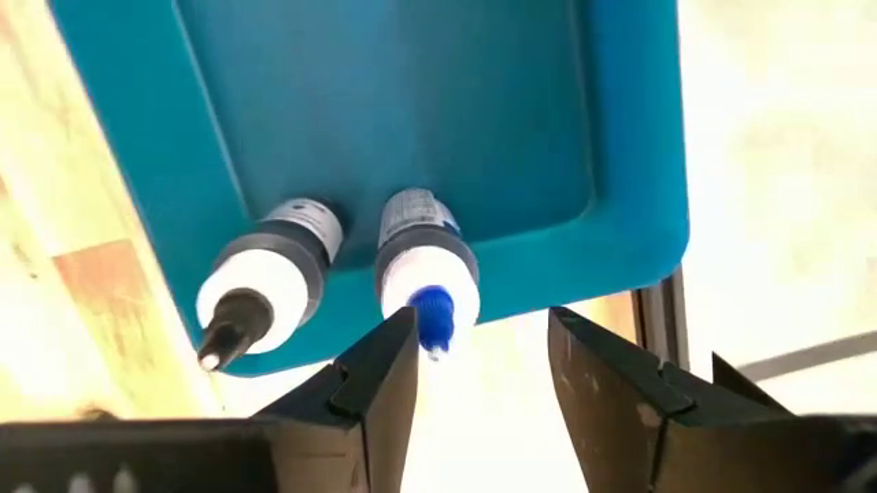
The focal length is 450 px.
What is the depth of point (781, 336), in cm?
123.8
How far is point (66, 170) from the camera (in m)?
0.196
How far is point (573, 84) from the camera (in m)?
0.203
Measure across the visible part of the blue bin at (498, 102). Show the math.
Physical size: about 18.5 cm
Edge pixels: (129, 187), (684, 187)
Apparent size = 684 - 129 = 555 px
